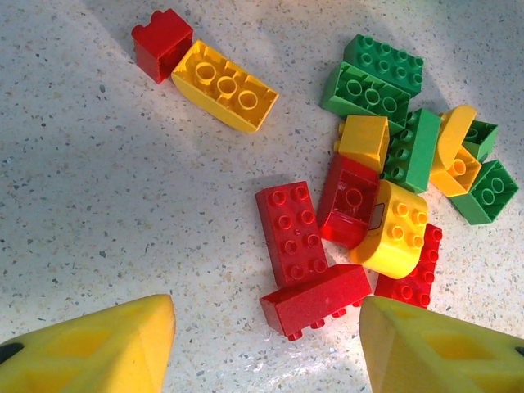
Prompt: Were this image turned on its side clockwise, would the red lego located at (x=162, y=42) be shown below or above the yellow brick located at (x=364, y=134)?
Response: above

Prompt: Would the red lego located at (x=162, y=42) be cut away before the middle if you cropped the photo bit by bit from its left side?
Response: yes

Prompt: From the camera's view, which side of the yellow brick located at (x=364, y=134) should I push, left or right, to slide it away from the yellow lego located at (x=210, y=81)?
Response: left

